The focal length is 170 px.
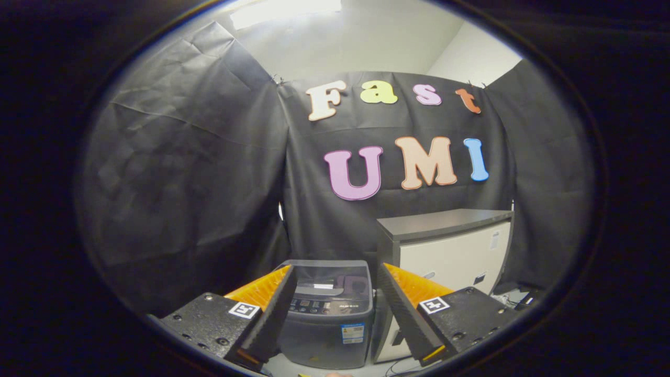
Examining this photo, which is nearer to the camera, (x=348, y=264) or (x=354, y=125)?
(x=348, y=264)

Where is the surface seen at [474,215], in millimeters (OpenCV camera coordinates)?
(398, 69, 390)

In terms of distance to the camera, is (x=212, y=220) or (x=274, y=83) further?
(x=274, y=83)

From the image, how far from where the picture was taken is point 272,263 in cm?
71.8

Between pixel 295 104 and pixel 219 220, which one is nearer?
pixel 219 220

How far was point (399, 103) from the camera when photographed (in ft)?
2.802

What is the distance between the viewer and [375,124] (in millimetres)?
860

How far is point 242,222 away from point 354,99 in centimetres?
95.8

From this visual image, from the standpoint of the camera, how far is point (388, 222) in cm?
51.1

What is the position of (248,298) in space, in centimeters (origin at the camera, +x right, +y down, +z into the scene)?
(-5.8, 7.5, 7.8)

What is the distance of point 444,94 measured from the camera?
0.810 m

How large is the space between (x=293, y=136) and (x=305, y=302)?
928 mm

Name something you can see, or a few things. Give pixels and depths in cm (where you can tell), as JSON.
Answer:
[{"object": "pale floor", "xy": [366, 369]}, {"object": "small square black-and-white marker", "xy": [244, 309], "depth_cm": 5.9}]

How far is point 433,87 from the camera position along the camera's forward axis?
2.704ft

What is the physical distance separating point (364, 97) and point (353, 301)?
114.6 centimetres

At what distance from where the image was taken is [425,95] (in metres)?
0.833

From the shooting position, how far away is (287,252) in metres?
0.826

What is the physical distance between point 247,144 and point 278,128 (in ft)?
0.966
